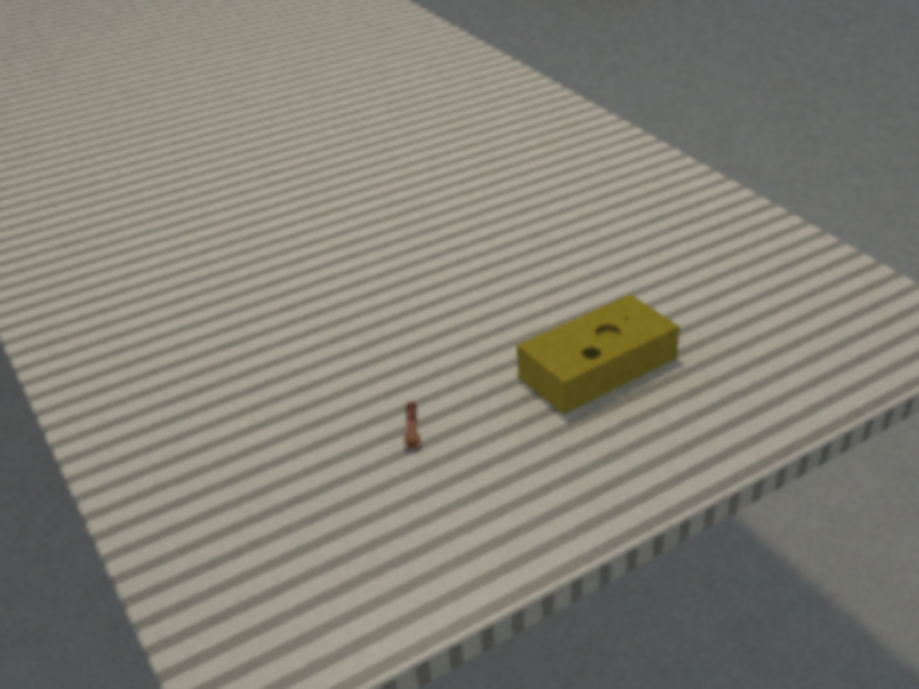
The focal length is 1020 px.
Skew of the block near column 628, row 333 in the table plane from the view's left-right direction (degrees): 33
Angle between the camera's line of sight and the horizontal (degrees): 36
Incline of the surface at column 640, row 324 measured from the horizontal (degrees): 0
